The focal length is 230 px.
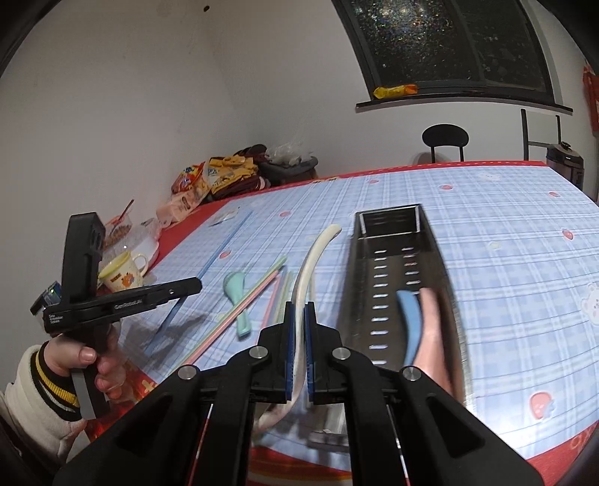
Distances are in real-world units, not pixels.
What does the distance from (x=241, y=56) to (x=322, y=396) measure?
1668 mm

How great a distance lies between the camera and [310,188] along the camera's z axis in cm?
61.0

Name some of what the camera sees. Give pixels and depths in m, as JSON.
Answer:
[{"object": "cream spoon", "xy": [314, 254], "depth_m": 0.144}, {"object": "tray", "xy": [378, 239], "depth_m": 0.317}]

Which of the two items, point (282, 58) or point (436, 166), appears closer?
point (436, 166)

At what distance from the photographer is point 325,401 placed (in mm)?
68

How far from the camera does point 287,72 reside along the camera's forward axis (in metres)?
1.070

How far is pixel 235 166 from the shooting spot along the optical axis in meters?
1.106

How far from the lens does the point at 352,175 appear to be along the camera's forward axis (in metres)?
0.608

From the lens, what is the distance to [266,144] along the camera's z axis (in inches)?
54.06

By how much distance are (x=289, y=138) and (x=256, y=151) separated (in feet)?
0.770

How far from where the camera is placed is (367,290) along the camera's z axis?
24.4cm

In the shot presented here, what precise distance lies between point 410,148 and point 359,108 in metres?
0.364

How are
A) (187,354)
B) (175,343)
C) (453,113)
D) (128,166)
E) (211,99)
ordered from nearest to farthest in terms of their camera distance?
1. (187,354)
2. (175,343)
3. (128,166)
4. (453,113)
5. (211,99)

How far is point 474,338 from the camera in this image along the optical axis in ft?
0.480

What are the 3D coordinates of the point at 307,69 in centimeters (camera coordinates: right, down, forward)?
(5.2, -103.1, 102.9)

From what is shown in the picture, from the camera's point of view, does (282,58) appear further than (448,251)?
Yes

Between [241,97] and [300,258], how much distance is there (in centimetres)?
139.0

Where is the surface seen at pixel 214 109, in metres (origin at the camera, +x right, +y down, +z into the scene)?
(-0.501, -0.838, 1.136)
